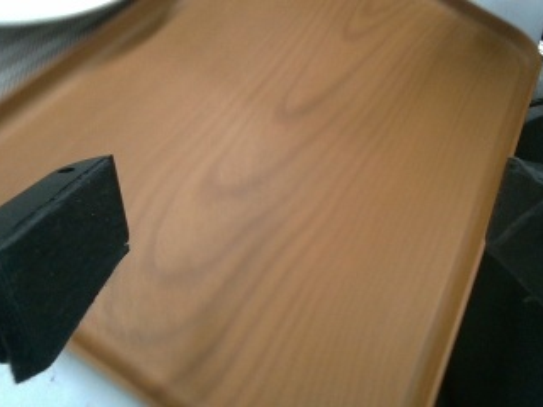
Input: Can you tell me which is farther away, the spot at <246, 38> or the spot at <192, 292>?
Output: the spot at <246, 38>
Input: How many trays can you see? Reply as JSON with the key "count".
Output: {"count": 1}
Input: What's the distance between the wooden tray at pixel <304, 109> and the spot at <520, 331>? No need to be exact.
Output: It comes to 18 centimeters.
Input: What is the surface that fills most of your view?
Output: It is a brown tray with a wood-grain pattern and a raised rim.
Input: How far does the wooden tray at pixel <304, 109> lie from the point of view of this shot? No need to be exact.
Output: Depth: 24 centimeters.
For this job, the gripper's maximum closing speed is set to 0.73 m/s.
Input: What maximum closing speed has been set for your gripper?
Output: The maximum closing speed is set to 0.73 m/s.
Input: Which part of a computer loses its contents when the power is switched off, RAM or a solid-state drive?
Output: RAM
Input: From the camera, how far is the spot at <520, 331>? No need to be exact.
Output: The spot at <520, 331> sits about 20 centimeters away.
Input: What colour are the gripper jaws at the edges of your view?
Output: Black
